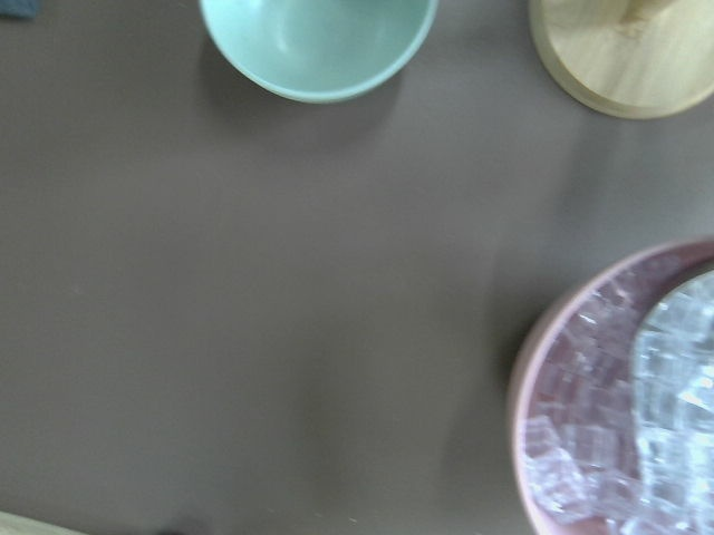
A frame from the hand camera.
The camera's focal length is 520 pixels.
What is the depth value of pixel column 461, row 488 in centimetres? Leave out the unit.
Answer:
34.9
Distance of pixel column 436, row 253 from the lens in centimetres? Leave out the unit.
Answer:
34.7
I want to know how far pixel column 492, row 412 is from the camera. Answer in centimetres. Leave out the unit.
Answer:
34.7
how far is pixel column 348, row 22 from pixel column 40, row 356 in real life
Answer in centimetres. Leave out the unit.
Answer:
31.1
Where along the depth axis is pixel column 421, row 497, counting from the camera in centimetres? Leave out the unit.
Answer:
34.9
